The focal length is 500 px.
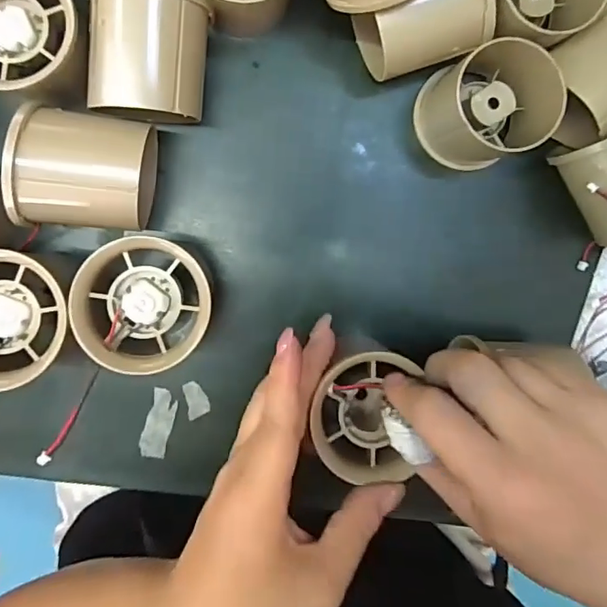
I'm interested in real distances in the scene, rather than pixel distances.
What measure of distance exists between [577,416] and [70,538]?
40.6cm

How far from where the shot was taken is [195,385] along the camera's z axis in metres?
0.269

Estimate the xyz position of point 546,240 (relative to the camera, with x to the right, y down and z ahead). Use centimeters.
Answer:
(13.5, -3.7, 27.6)

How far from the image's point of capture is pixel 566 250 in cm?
27.4

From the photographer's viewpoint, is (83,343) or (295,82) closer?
(83,343)

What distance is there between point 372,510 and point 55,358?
14.2 centimetres

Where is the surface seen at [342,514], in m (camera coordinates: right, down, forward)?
(0.016, 0.082, 0.222)

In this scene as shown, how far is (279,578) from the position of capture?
0.655 ft

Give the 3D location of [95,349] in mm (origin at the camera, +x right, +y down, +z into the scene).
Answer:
(-85, 17, 211)

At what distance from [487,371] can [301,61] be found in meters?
0.172

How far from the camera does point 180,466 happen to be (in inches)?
10.81

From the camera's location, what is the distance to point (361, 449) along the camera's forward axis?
23.4cm

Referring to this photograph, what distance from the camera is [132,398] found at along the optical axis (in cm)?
26.5

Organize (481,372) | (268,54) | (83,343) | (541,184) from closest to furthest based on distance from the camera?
1. (481,372)
2. (83,343)
3. (268,54)
4. (541,184)

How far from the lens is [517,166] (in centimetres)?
26.4

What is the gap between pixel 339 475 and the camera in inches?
8.91

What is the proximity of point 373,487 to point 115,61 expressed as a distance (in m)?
0.210

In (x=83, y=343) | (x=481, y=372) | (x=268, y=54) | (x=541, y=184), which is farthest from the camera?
(x=541, y=184)

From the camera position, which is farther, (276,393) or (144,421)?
(144,421)

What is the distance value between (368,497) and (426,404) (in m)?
0.058

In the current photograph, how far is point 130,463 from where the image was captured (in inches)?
10.67
